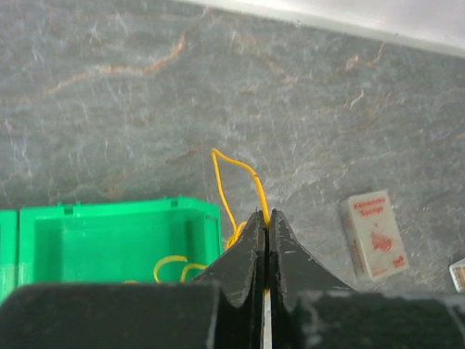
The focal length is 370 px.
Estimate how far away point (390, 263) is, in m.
0.476
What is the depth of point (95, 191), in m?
0.389
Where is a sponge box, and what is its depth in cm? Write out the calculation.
Pixel: (380, 257)
Opposite edges: (362, 194), (384, 276)
Span in the image = √((384 − 362)² + (276 − 194)²) = 85 px
True span ≈ 11.0 cm
Depth = focal length × true span ÷ span in the image = 370 × 11.0 ÷ 85 = 47.9 cm
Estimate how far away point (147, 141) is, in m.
0.424
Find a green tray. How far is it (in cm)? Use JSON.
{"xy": [78, 242], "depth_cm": 36.9}
